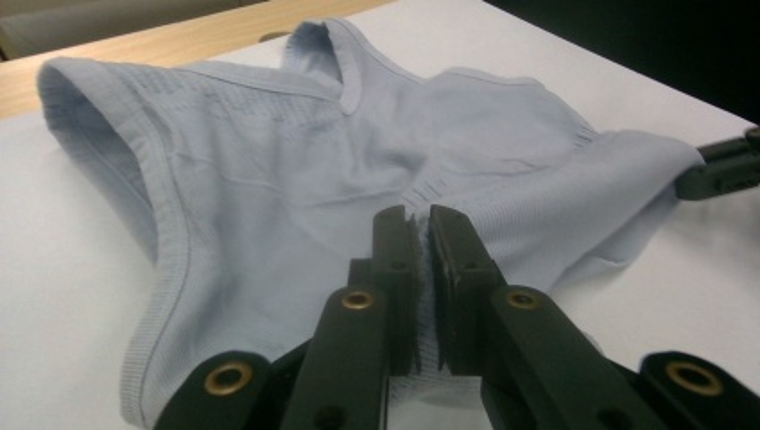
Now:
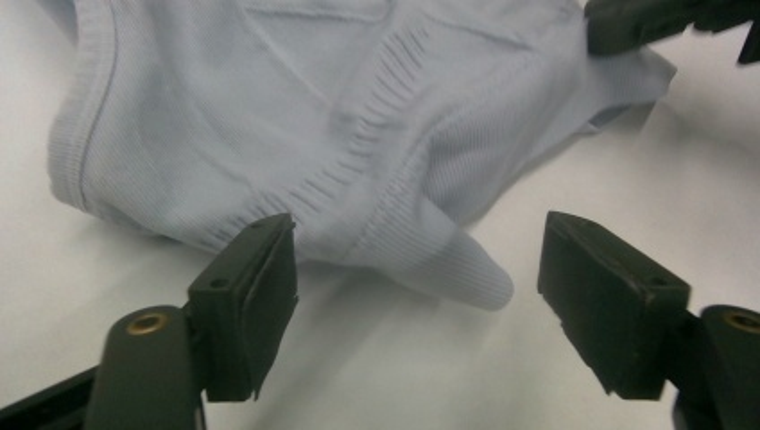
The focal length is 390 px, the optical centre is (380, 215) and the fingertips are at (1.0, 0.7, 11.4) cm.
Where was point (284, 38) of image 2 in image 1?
[323, 223]
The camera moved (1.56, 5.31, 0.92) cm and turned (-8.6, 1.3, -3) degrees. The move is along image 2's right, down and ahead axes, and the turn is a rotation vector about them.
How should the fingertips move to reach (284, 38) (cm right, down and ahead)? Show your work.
Same point in image 1: (323, 223)
Lens distortion: small
Corrected for the turn = (323, 223) rotated by (8.6, -1.3, 3) degrees = (315, 161)
Shift in y = 161 - 38 = 123 px
Pixels from centre = 161 - 215 = -54 px
Depth = (focal length * move down - pixels from centre * move ahead) / shift = (390 * 5.31 - (-54) * 0.92) / 123 = (2070.9 - (-49.68)) / 123 = 2120.58 / 123 = 17.2 cm
Right of the camera = (x - centre x) * depth / focal length = (284 - 380) * 17.2 / 390 = -4.2 cm
Down from the camera = (y - centre y) * depth / focal length = (38 - 215) * 17.2 / 390 = -7.8 cm
Offset = (right, down, depth) - fingertips = (-4.2, -7.8, 17.2) - (1.0, 0.7, 11.4) = (-5.2, -8.5, 5.8) cm
Between the fingers? no
